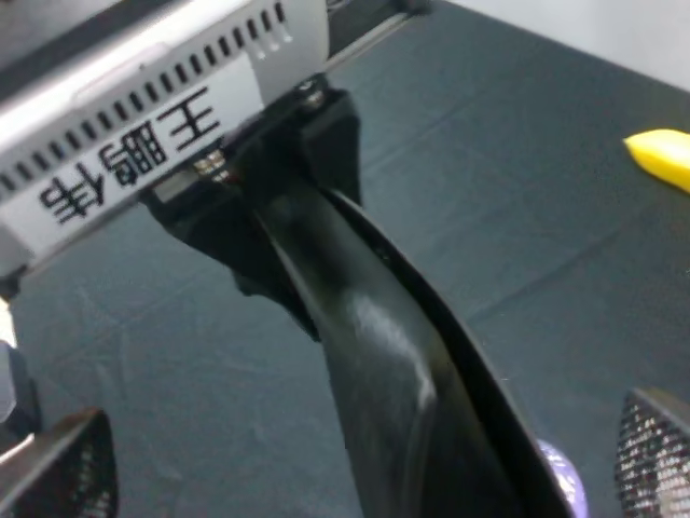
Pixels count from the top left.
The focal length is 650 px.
Question: what is distance between the point at (389, 124) and the point at (554, 23)
In centimeters, please.
Answer: Looks like 19.0 cm.

Question: What distance is the point at (389, 124) from the camera at in centimeters?
Answer: Around 63.9 cm.

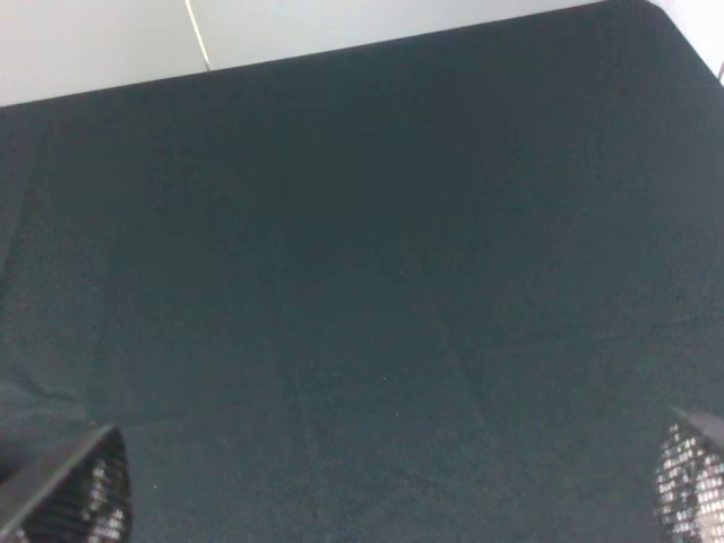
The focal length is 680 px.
Question: what is distance between the point at (445, 249) and the point at (293, 35)
In centimeters, please.
Answer: Looks like 27.5 cm.

Question: What distance is the point at (172, 97) from the camera at in centimeters?
Answer: Around 63.2 cm.

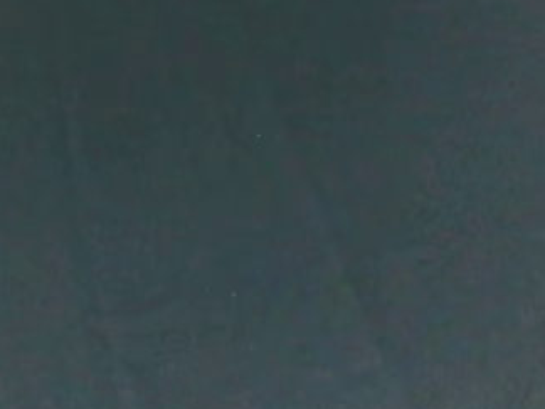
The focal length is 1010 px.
Question: what is distance between the point at (227, 239) and the point at (184, 9)
In centimeters, please.
Answer: Looks like 14.9 cm.

Question: What distance is the point at (184, 9) from the camera at in centimeters?
Answer: Around 52.0 cm.

